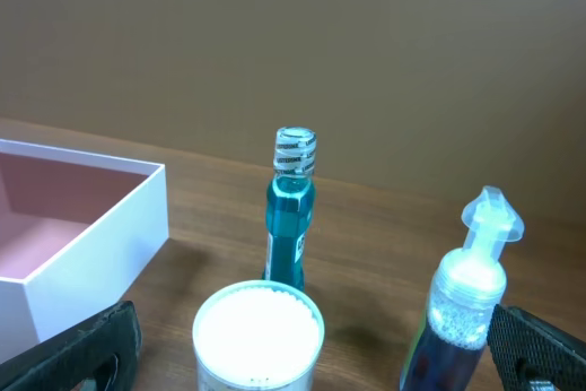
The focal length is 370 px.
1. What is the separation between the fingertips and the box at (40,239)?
422 millimetres
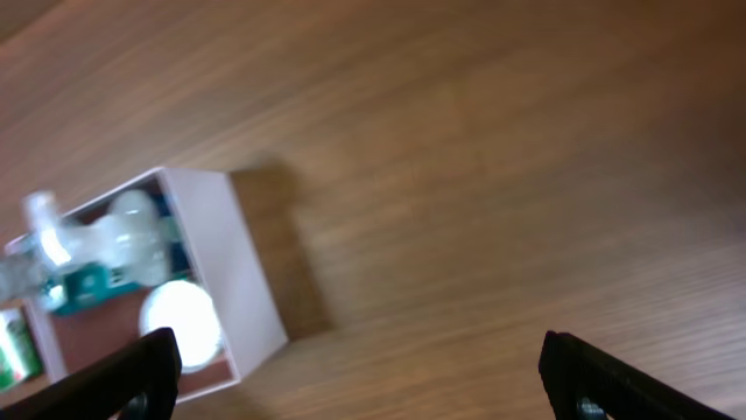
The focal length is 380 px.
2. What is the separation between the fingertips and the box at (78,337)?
418 millimetres
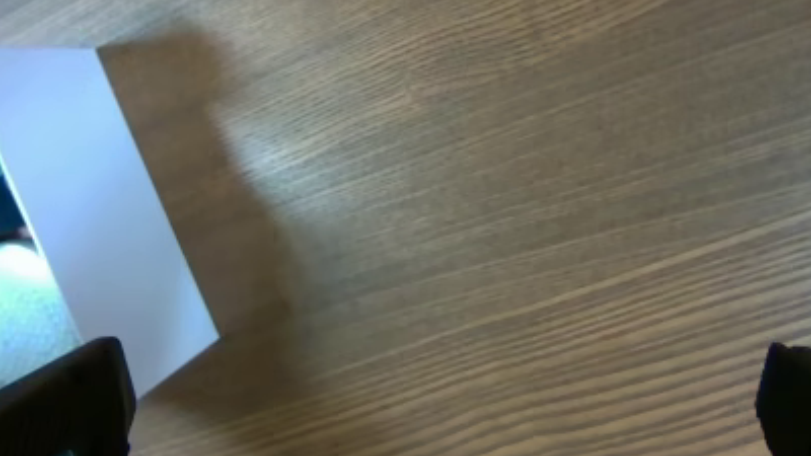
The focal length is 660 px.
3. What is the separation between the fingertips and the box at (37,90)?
334 millimetres
